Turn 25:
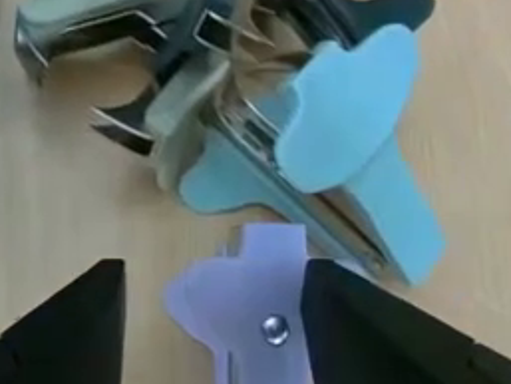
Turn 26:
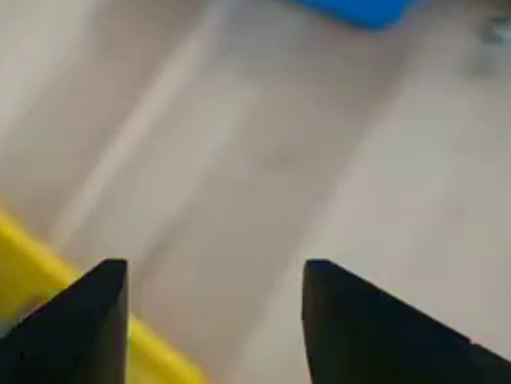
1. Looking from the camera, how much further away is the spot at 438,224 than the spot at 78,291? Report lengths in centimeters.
18.3 centimetres
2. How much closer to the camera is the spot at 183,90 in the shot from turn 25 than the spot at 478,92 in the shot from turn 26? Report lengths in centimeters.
16.1 centimetres
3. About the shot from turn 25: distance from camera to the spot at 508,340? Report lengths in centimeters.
15.0 centimetres
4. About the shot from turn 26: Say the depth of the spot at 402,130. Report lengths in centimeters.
28.1 centimetres
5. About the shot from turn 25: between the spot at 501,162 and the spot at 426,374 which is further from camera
the spot at 501,162
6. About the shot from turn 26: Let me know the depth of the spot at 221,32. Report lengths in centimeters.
29.6 centimetres
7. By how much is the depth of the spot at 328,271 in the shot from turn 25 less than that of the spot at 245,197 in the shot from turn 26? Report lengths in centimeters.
17.2 centimetres
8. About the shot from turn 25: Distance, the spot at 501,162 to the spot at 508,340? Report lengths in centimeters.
4.3 centimetres
